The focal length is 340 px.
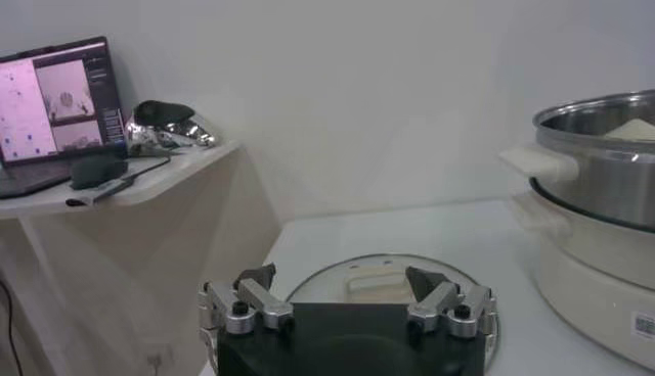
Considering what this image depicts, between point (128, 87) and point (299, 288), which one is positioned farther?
point (128, 87)

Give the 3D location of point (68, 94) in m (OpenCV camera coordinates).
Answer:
(-0.559, -0.203, 0.713)

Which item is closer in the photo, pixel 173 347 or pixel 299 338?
pixel 299 338

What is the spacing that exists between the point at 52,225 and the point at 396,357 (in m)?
1.06

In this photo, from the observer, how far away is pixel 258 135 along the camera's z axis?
2.392 feet

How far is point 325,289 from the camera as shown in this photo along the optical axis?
0.50 metres

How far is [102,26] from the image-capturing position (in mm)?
688

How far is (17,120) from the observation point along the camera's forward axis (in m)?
0.74

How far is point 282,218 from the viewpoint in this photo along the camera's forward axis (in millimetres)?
791

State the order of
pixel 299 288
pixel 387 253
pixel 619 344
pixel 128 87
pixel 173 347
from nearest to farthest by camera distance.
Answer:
pixel 619 344 → pixel 299 288 → pixel 387 253 → pixel 128 87 → pixel 173 347

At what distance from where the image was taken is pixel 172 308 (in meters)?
0.92

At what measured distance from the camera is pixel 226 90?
70.3 cm

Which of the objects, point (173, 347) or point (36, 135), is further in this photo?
point (173, 347)

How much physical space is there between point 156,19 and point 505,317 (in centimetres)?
79.3

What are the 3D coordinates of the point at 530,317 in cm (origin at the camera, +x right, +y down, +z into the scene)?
(23.8, 15.1, 39.4)

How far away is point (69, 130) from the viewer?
729 mm

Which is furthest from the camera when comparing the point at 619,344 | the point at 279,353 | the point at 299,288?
the point at 299,288

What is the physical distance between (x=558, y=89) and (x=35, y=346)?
1.34 metres

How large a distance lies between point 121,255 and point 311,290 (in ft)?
2.09

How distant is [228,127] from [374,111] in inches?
12.34

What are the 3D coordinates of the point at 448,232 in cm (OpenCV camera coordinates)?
(21.8, 7.9, 61.1)

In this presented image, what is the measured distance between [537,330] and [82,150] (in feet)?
2.91

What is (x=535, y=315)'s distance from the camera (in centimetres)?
39.5
